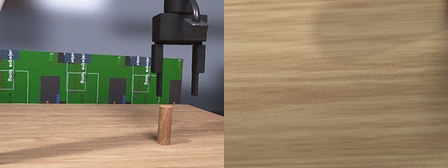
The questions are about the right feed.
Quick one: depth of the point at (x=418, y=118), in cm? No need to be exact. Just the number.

22

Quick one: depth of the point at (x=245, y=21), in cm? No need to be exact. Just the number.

21

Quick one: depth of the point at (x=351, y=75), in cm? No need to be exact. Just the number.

21

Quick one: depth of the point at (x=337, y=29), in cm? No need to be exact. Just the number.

21

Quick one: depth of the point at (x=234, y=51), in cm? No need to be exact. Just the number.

22

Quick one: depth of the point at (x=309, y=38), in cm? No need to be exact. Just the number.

21

